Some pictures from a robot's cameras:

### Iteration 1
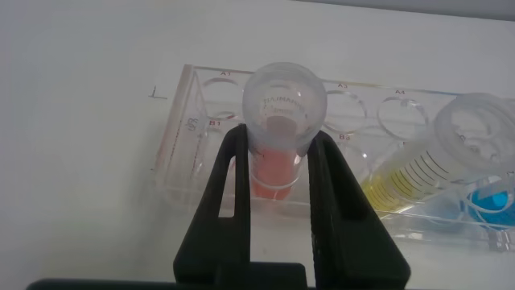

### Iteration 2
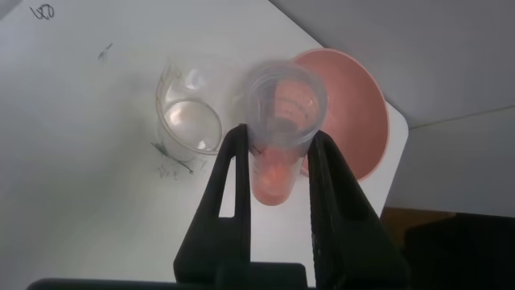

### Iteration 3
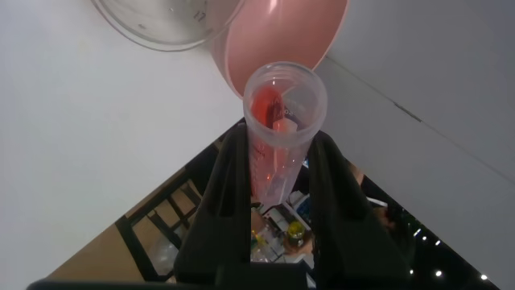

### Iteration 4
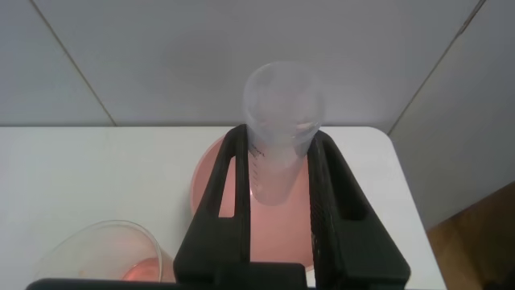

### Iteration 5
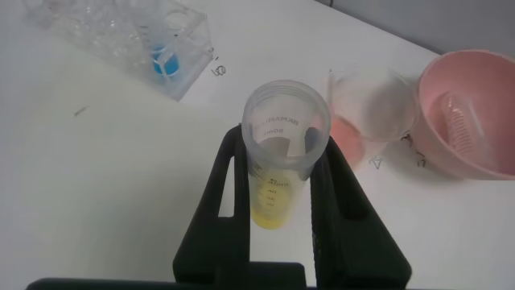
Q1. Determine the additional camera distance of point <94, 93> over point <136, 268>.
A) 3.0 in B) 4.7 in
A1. A)

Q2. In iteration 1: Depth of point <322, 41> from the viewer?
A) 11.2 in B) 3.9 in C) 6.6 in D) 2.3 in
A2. A)

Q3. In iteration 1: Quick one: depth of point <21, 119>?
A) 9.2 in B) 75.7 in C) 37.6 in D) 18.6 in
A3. A)

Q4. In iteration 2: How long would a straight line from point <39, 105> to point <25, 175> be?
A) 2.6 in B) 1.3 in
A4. A)

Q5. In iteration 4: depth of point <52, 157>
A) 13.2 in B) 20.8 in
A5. A)

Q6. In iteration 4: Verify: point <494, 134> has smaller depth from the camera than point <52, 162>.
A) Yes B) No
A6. B)

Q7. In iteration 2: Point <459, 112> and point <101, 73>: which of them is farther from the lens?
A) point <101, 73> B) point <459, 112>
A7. B)

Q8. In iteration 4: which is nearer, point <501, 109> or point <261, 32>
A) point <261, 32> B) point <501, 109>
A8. A)

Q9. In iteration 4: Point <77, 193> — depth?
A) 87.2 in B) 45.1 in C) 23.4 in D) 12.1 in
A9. D)

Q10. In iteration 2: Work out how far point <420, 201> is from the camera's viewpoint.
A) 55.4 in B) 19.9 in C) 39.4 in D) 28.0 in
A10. D)

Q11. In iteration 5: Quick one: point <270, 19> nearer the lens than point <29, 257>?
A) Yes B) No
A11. B)

